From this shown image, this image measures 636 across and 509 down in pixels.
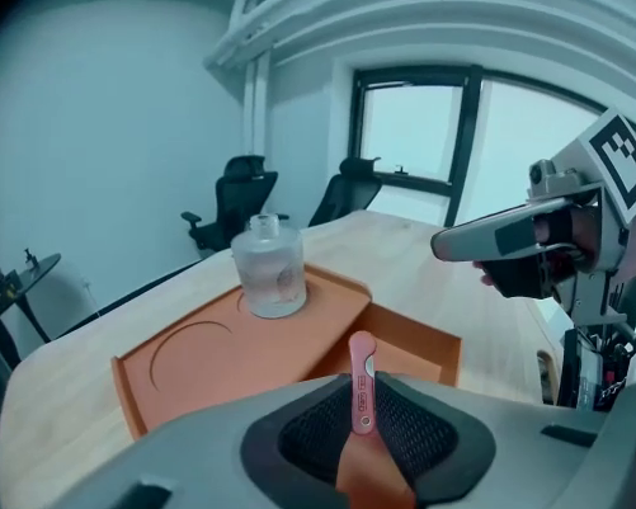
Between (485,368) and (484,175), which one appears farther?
(484,175)

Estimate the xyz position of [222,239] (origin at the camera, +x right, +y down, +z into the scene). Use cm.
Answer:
(-70.9, -12.2, 141.2)

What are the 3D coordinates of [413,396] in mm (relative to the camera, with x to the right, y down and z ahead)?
(38, 59, 60)

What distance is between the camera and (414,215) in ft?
4.625

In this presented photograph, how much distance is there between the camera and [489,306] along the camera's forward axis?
277 mm

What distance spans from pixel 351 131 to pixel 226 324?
1741 mm

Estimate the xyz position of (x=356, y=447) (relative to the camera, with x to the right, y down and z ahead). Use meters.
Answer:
(0.026, 0.171, 0.119)

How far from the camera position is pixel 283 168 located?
1.757m

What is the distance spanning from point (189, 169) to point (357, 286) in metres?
2.010

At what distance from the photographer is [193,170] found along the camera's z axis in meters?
1.628

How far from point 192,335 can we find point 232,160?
51.16 inches

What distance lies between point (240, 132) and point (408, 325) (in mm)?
2306

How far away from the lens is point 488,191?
99.4 centimetres

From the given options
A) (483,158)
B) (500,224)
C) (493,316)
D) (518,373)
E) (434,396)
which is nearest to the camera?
(434,396)

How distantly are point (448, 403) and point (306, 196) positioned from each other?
173.9 centimetres

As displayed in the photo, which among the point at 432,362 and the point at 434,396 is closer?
the point at 434,396

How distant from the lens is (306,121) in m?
1.443

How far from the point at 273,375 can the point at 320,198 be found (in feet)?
5.146

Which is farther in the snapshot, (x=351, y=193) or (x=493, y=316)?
(x=351, y=193)

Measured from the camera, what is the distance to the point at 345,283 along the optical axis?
226 millimetres

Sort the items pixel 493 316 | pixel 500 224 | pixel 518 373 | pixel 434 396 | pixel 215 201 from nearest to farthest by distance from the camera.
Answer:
1. pixel 434 396
2. pixel 500 224
3. pixel 518 373
4. pixel 493 316
5. pixel 215 201

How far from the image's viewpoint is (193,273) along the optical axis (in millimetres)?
420

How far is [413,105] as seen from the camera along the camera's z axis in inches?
45.23
